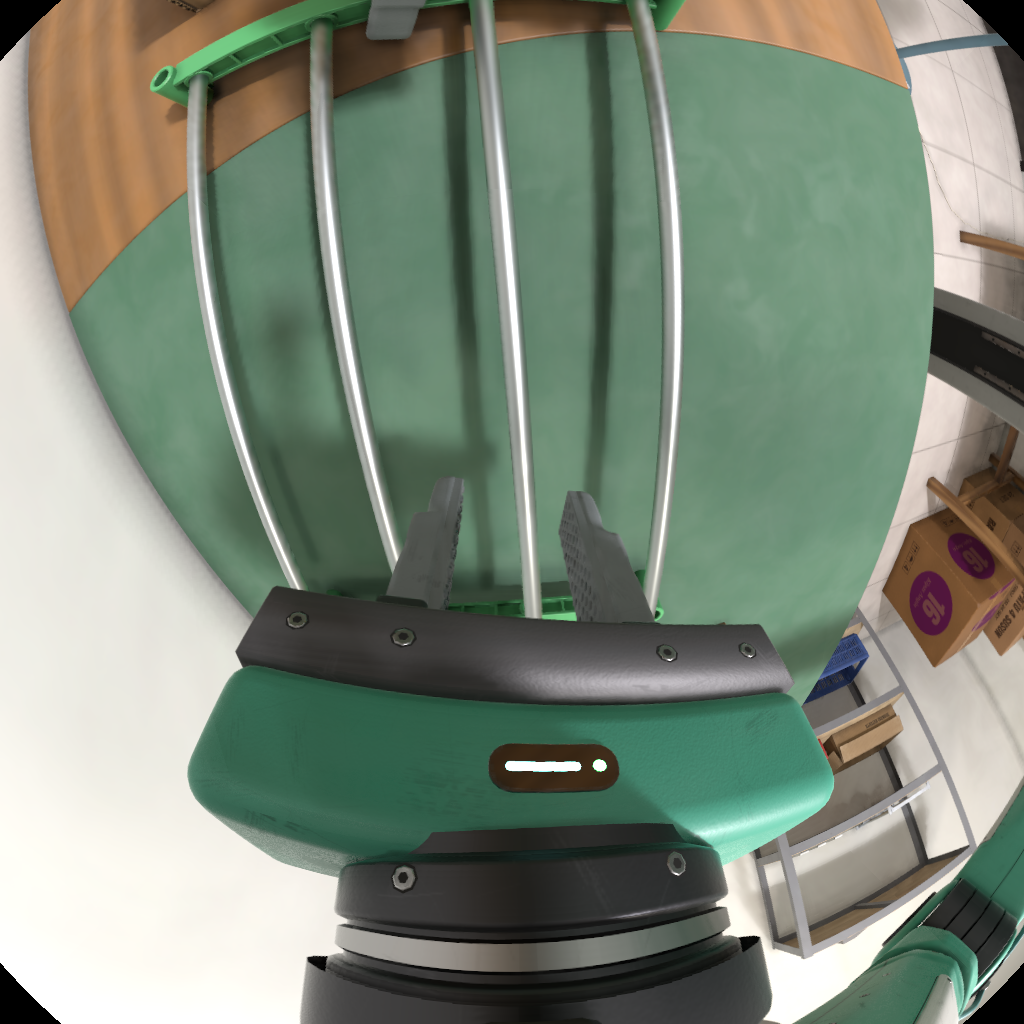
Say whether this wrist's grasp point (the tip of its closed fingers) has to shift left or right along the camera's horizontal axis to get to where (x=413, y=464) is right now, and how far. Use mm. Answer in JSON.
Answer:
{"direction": "left", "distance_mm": 60}

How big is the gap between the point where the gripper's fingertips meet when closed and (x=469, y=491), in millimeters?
95

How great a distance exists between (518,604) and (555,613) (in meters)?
0.028

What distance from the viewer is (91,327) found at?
0.529ft

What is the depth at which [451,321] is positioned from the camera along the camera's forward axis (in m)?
0.195

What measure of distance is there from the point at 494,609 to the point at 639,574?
111mm

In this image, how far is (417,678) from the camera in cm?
6.2

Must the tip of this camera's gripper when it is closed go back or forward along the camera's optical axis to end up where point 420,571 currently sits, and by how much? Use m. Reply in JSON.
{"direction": "back", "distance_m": 0.060}

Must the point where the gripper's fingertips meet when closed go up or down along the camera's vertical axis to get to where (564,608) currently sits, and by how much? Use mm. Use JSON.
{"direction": "down", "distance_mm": 69}

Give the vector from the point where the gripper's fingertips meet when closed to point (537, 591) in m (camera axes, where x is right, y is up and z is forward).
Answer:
(0.013, -0.046, 0.056)

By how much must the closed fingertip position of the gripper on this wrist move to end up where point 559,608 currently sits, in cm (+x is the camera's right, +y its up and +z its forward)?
(3.3, -7.0, 11.5)

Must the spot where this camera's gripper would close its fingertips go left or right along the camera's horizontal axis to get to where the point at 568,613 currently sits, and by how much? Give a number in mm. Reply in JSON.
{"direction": "right", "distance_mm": 38}

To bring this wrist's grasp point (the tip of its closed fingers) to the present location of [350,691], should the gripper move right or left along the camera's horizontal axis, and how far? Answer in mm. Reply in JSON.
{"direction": "left", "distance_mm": 26}

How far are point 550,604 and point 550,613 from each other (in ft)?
0.036

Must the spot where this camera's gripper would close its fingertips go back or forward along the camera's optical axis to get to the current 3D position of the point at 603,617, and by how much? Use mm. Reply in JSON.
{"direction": "back", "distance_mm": 64}

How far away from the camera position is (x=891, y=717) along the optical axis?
3.857 feet

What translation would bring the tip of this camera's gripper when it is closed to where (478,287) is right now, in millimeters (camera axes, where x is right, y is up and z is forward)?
(-17, 110, 20)

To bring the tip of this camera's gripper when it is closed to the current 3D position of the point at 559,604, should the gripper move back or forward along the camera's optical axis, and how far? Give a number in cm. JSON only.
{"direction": "forward", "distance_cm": 11.8}

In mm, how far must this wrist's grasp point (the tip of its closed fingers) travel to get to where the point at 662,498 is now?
78

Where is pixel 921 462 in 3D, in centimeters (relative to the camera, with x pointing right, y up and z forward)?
(172.3, 20.8, 110.7)
